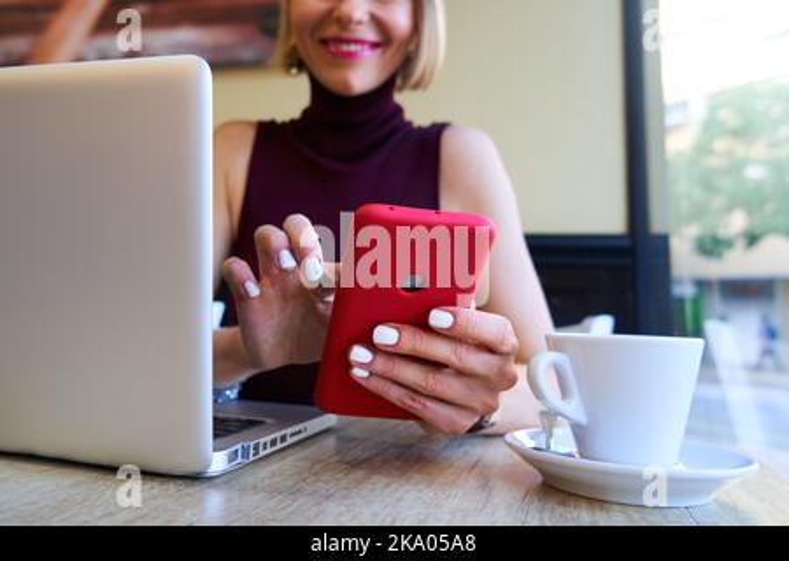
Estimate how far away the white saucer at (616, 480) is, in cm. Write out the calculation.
Edge pixels: (506, 444), (758, 464)
Actual span: about 14.5 cm
Span in pixels = sqrt((758 - 506)^2 + (464 - 444)^2) = 253 px
Focal length: about 680 px
Distance = focal length * actual span / span in pixels = 680 * 14.5 / 253 = 39.0 cm
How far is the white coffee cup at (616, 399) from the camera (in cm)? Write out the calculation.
Edge pixels: (528, 378), (698, 378)
Actual span: about 10.3 cm
Span in pixels = 698 - 528 = 170 px
Distance = focal length * actual span / span in pixels = 680 * 10.3 / 170 = 41.2 cm
